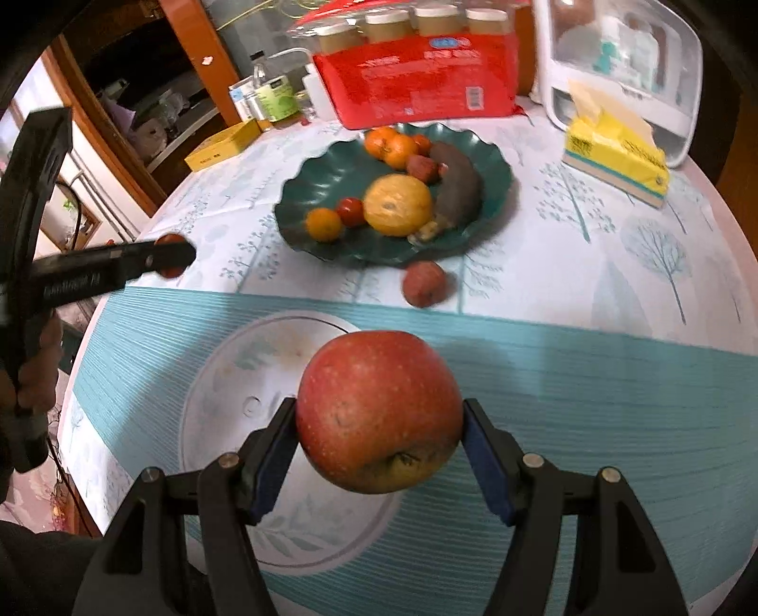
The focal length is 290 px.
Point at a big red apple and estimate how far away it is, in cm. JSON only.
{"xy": [380, 405], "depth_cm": 8.9}
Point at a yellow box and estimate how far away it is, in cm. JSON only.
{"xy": [230, 142], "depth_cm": 45.6}
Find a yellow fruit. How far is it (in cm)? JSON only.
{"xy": [398, 202], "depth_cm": 19.9}
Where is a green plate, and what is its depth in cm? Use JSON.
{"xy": [346, 169], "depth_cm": 31.1}
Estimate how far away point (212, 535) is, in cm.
4.5
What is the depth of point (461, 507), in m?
0.14
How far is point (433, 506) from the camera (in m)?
0.14
